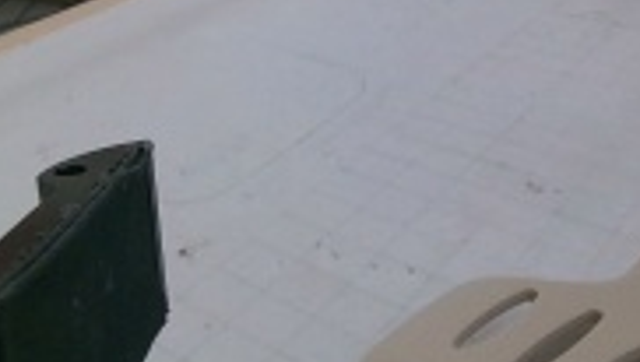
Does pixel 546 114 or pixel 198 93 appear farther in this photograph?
pixel 198 93

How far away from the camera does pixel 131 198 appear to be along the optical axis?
0.304 feet

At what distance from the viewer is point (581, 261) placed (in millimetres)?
279

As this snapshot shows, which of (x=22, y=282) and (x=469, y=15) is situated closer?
(x=22, y=282)

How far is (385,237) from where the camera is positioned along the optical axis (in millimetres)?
301

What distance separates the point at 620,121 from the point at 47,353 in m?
0.334

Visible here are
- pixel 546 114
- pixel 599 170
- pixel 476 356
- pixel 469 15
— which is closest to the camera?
pixel 476 356

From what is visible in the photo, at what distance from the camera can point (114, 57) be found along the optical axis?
1.527 feet

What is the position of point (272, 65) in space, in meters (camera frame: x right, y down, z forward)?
(-0.026, -0.067, 0.439)

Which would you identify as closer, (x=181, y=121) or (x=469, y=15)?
(x=181, y=121)

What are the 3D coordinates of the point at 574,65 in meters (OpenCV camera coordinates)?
(0.141, -0.064, 0.409)

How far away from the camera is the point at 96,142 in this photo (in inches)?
15.03

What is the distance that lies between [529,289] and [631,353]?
38mm

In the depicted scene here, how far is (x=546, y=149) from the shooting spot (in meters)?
0.343

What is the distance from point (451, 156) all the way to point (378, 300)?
0.322 ft

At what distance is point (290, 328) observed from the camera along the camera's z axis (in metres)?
0.266

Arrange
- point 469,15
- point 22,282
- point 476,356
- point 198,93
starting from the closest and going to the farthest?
point 22,282 → point 476,356 → point 198,93 → point 469,15

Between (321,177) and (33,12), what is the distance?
2.220 m

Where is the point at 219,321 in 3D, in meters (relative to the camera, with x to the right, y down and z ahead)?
(-0.034, 0.049, 0.271)

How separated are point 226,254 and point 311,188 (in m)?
0.052

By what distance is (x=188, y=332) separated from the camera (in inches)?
10.58

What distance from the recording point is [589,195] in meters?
0.312

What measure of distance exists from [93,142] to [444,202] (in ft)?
0.580
